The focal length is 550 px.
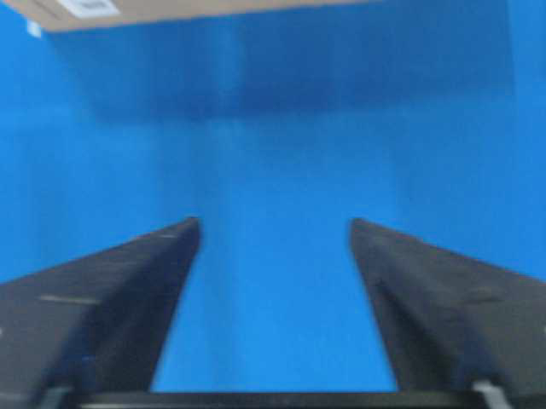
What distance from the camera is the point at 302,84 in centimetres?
26.0

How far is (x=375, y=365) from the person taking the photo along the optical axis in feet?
0.898

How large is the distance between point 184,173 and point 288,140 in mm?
52

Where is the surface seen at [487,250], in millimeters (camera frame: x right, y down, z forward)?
(105, 18, 268)

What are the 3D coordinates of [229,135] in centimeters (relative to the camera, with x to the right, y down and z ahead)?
(-1.9, -3.7, 26.2)

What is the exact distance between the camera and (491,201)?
0.266 metres

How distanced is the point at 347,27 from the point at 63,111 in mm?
139

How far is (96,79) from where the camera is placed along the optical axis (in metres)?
0.260

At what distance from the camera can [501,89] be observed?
261 millimetres

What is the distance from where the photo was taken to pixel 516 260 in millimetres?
269

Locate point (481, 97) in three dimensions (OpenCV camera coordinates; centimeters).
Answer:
(10.0, -5.4, 26.1)

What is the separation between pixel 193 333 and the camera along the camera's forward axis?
0.271 metres

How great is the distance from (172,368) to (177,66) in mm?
146

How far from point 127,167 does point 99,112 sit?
2.9 centimetres

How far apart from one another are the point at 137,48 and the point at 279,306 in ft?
0.457

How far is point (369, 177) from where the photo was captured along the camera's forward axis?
264 millimetres

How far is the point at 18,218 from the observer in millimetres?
265

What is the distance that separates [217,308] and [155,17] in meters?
0.139
